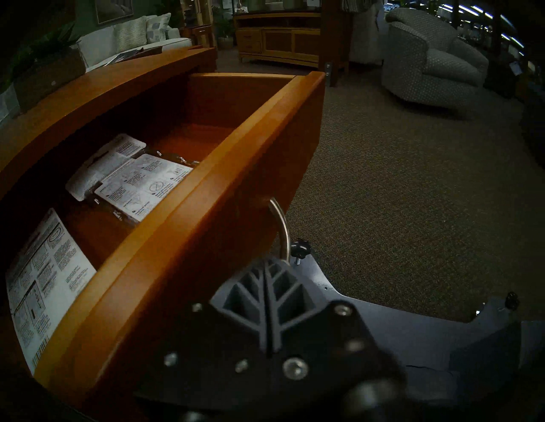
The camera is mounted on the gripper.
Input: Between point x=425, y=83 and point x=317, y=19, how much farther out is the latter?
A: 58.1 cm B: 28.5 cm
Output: A
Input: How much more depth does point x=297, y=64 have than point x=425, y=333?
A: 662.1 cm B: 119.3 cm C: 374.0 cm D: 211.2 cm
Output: D
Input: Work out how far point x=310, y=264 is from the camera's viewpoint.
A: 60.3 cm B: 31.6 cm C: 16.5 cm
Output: A
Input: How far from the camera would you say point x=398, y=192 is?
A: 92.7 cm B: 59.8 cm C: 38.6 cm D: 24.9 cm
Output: A
